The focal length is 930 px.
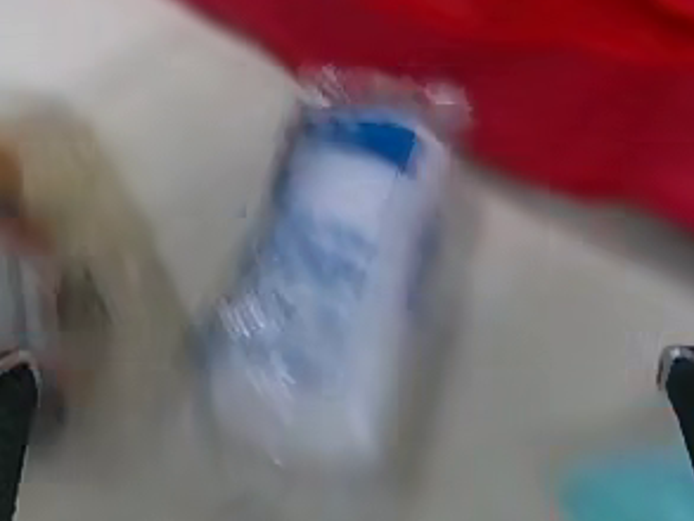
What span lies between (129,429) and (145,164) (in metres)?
0.066

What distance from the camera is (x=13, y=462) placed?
0.290ft

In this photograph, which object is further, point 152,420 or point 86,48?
point 86,48

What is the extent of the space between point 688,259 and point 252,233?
0.087m

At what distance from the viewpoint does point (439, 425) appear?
0.167m

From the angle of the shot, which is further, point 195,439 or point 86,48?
point 86,48

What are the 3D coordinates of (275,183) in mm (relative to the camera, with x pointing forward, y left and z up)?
(188, 15, 15)

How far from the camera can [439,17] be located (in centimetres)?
23.0

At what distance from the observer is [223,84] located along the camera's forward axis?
22.1 centimetres

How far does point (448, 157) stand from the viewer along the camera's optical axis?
20.1 cm

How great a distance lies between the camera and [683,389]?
101 millimetres

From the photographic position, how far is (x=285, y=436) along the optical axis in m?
0.163

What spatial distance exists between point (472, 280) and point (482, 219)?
0.053 ft

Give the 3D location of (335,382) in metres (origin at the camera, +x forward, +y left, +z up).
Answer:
(0.170, 0.002, -0.022)

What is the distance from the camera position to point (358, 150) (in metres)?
0.185

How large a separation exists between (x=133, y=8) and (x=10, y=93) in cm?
4.1

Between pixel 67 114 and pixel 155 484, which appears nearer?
pixel 155 484

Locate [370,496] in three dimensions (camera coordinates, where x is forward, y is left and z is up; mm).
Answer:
(158, -4, -41)

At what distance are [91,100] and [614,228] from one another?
12.0 centimetres

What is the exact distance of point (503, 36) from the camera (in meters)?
0.225

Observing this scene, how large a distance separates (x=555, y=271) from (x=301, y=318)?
0.052 m
